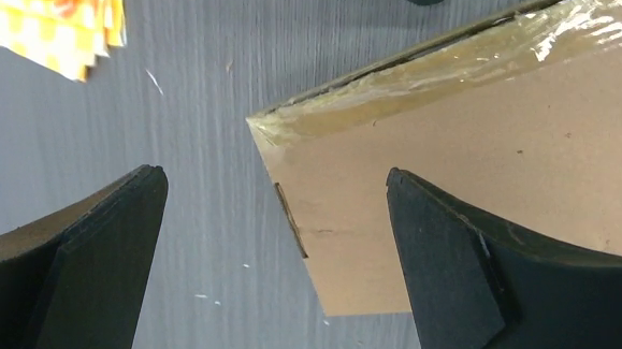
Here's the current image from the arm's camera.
<question>Is the box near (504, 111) found on the right side of the jaws from the camera's view? Yes or no?</question>
<answer>yes</answer>
<question>How far should you strafe to line up with the orange-checkered cloth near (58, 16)? [millimetres] No need to be exact.</question>
<answer>left by 179mm</answer>
<question>how far ahead of the gripper tips is the box along its axis
[millimetres] No need to be exact.</question>
<answer>39mm</answer>
<question>how far ahead along the gripper direction is the orange-checkered cloth
[millimetres] No need to be exact.</question>
<answer>206mm</answer>
